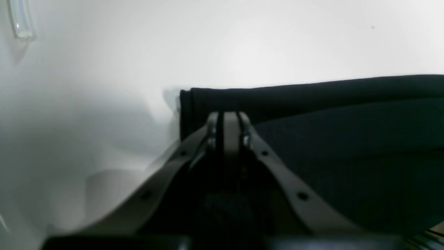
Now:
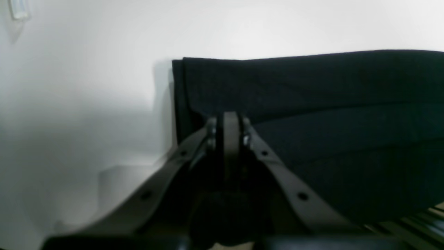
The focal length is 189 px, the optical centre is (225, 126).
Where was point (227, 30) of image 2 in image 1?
[236, 57]
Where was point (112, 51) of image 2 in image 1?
[118, 74]
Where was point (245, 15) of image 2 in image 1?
[254, 43]
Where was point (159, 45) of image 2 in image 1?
[167, 70]
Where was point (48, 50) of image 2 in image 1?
[52, 71]
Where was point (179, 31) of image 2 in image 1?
[188, 56]
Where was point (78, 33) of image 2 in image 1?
[85, 55]
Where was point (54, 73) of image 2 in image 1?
[56, 94]
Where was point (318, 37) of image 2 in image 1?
[324, 66]
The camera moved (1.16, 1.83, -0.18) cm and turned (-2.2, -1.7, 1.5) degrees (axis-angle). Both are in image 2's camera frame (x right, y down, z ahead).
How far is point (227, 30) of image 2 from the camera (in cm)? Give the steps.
In image 1: (236, 57)
Lens distortion: small
Corrected for the turn = (236, 57) rotated by (2.2, 1.7, -1.5) degrees = (240, 48)
Parallax in y = 48 - 30 = 18 px
Pixels from centre = 48 - 126 = -78 px
Depth = (focal length * move down - pixels from centre * move ahead) / parallax = (189 * 1.83 - (-78) * (-0.18)) / 18 = (345.87 - 14.04) / 18 = 331.83 / 18 = 18.4 cm
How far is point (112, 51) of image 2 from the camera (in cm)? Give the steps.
In image 1: (118, 74)
Lens distortion: small
Corrected for the turn = (118, 74) rotated by (2.2, 1.7, -1.5) degrees = (123, 70)
Parallax in y = 70 - 51 = 19 px
Pixels from centre = 70 - 126 = -56 px
Depth = (focal length * move down - pixels from centre * move ahead) / parallax = (189 * 1.83 - (-56) * (-0.18)) / 19 = (345.87 - 10.08) / 19 = 335.79 / 19 = 17.7 cm
